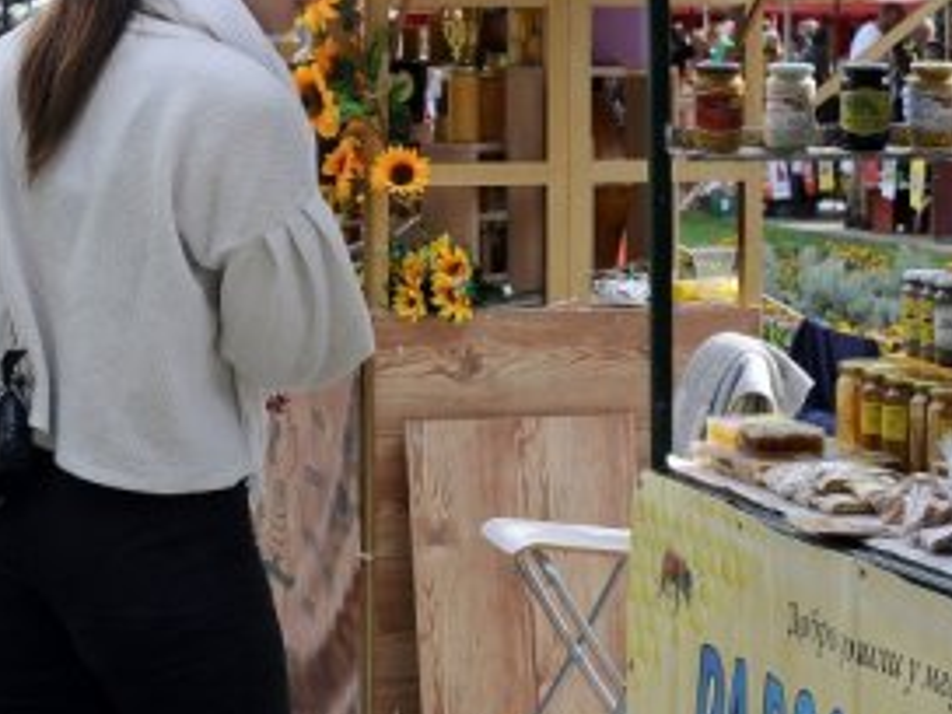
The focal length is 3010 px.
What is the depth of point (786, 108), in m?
4.734
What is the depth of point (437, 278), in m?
6.270
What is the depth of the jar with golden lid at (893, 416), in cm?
459.4
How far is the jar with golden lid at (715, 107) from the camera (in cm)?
495.7
